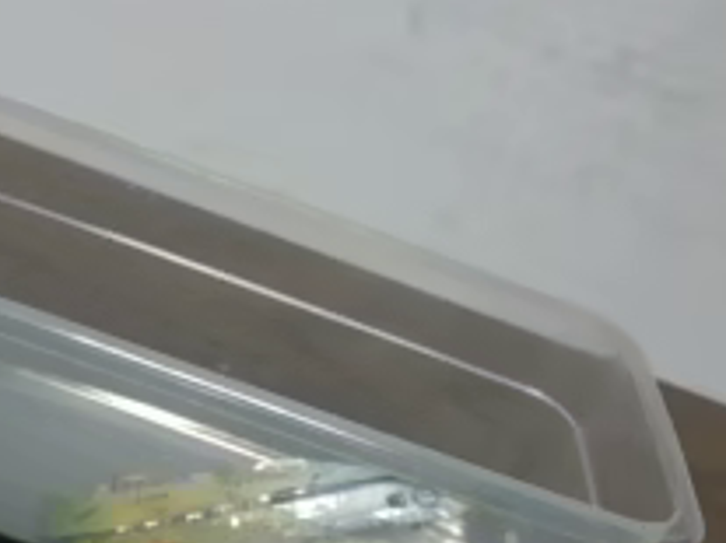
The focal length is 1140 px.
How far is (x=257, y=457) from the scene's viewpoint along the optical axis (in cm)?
28.0

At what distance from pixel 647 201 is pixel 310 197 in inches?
6.68

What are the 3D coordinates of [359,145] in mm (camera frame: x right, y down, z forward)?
(-4, -63, 596)

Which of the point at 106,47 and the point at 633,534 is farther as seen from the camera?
the point at 106,47

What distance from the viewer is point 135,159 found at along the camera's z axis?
389mm

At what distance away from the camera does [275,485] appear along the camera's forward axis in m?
0.286

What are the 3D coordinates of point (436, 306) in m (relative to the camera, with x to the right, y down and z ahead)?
(0.024, 0.012, 0.391)

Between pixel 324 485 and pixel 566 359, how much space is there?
128 millimetres

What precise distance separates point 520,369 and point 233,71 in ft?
0.864

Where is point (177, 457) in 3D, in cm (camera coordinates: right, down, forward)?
(-4.7, 4.7, 28.2)

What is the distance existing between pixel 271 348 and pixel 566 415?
10.3 centimetres

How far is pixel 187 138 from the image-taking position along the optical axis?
0.601 meters

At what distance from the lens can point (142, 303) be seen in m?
0.400

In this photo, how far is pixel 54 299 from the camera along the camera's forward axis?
15.74 inches

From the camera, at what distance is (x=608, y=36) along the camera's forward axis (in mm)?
569

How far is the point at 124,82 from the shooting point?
0.593 meters

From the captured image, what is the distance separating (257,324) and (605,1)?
10.40 inches

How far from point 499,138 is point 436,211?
49mm

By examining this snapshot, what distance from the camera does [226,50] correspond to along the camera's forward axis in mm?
583
